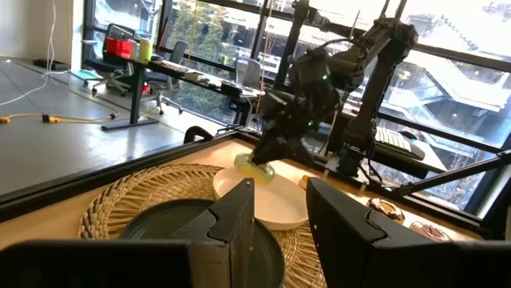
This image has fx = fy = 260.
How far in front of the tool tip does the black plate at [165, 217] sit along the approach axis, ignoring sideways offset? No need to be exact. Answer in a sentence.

The forward distance from the fingertips along the gripper's axis to the black plate at [165, 217] is 8 inches.

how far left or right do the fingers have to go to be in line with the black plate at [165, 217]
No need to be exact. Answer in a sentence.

To be in line with the black plate at [165, 217], the fingertips should slide 5 inches to the left.

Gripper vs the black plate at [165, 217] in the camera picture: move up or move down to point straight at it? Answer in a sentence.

In image space, the end effector points at the black plate at [165, 217] after moving down.

